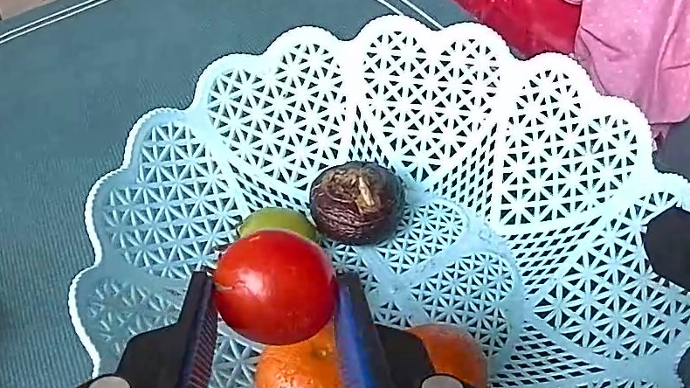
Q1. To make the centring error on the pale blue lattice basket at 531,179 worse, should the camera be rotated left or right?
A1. left

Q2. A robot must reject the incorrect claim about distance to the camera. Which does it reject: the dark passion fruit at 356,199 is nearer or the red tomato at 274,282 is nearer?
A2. the dark passion fruit is nearer

